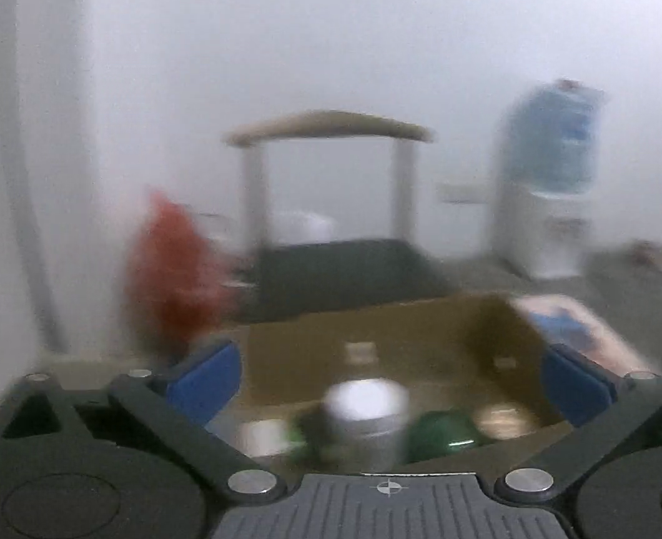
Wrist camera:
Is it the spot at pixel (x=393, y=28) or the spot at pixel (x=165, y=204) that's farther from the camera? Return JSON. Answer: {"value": "spot at pixel (x=393, y=28)"}
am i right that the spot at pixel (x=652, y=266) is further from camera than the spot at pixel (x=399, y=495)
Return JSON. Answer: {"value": true}
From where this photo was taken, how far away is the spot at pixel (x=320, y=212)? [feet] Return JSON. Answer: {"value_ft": 6.1}
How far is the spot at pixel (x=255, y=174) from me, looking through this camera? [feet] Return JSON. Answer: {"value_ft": 3.4}
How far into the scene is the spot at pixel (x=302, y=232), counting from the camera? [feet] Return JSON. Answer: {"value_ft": 6.1}
